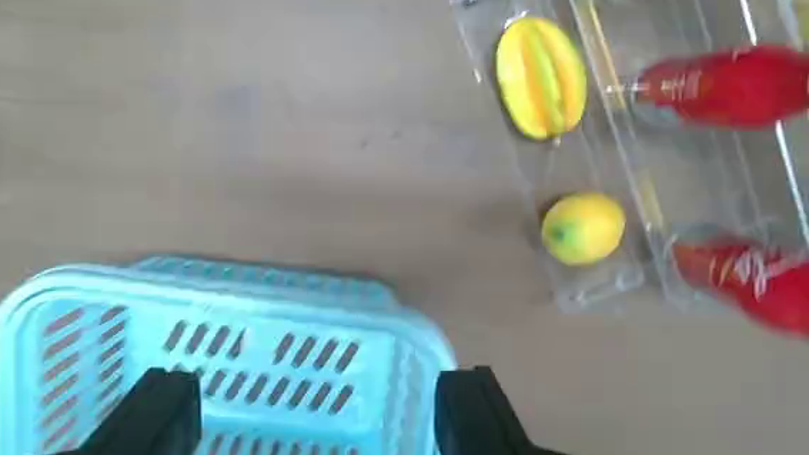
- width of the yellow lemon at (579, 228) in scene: 67 mm
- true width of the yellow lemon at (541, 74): 74 mm
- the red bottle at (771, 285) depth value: 343 mm
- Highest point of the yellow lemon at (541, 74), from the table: 67 mm
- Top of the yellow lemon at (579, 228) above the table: 71 mm
